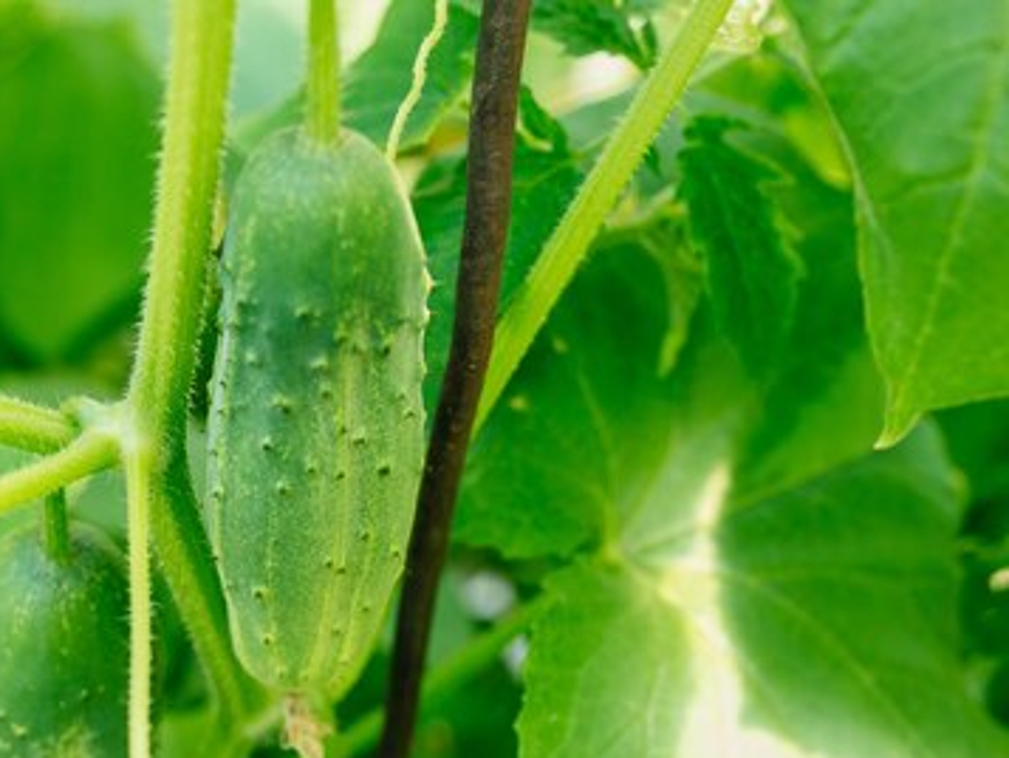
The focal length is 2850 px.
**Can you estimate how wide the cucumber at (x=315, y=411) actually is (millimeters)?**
Roughly 34 millimeters.

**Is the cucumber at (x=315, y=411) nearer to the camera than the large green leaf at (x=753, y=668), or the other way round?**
The cucumber.

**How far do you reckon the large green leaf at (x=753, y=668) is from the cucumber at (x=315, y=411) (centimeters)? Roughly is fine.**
Roughly 15 centimeters.

